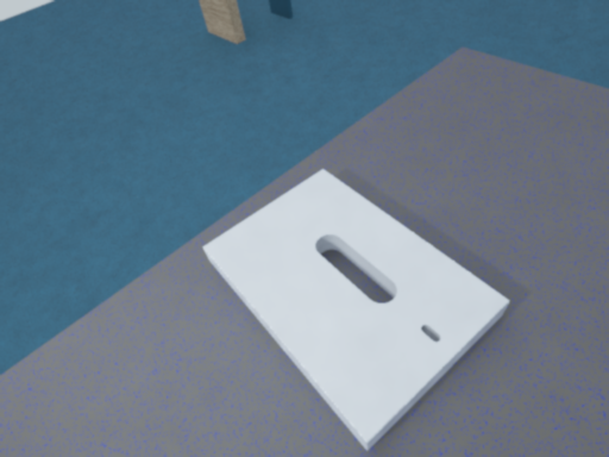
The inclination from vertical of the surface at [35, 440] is 90 degrees.
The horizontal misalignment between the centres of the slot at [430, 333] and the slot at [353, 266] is 8 centimetres.
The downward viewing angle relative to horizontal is 49 degrees.
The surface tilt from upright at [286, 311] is 90 degrees.
